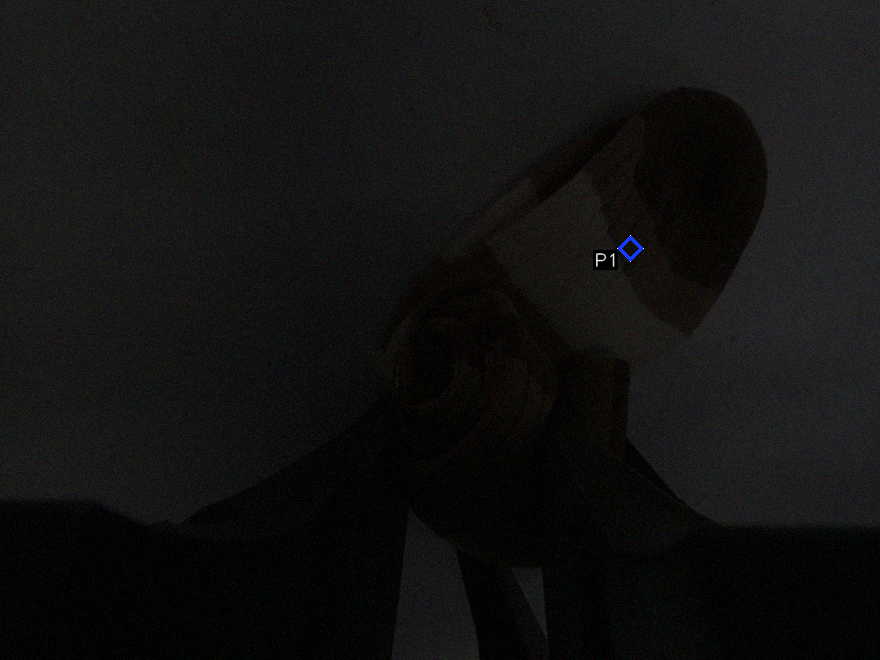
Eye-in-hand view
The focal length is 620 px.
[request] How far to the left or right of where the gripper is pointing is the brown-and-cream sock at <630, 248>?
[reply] 3.6cm right.
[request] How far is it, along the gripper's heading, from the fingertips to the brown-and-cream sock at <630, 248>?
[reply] Approx. 2.7cm.
